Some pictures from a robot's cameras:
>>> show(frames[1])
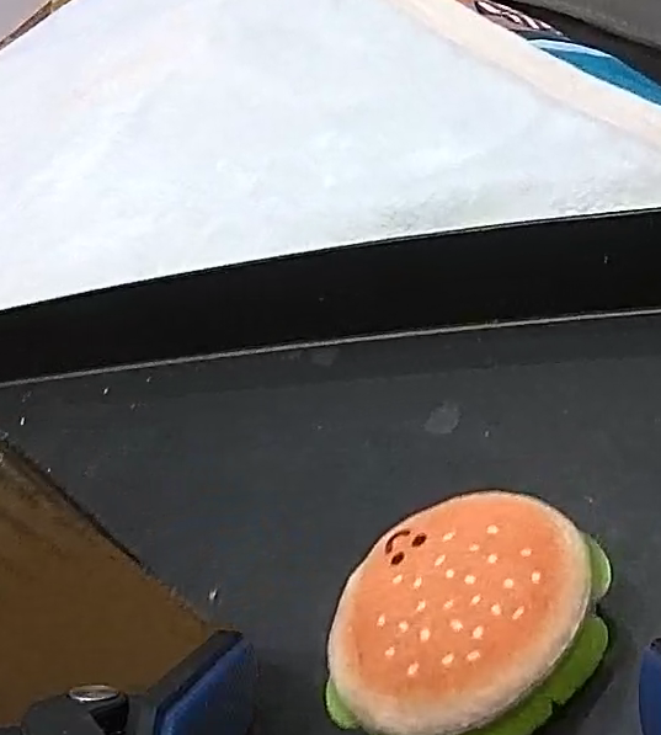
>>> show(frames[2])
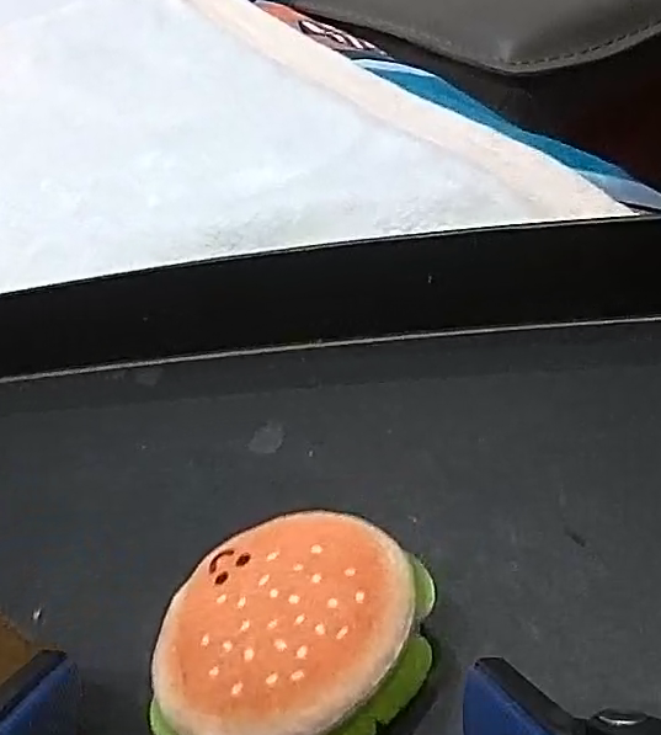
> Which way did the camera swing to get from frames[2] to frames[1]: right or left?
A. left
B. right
A
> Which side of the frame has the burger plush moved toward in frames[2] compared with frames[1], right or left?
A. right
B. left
B
